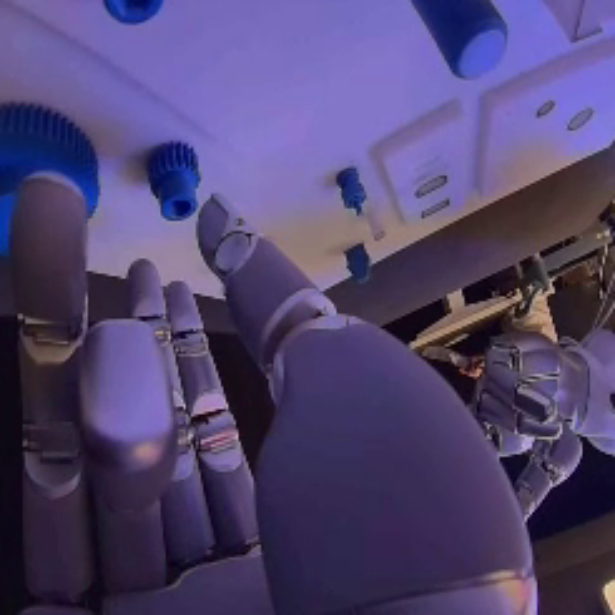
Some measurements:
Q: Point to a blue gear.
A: 13,164
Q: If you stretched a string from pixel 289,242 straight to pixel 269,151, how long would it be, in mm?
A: 94 mm.
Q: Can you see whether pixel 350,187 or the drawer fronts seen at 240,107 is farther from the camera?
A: No drawer fronts in view, so I can't say.
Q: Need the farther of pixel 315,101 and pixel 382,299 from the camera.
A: Pixel 382,299.
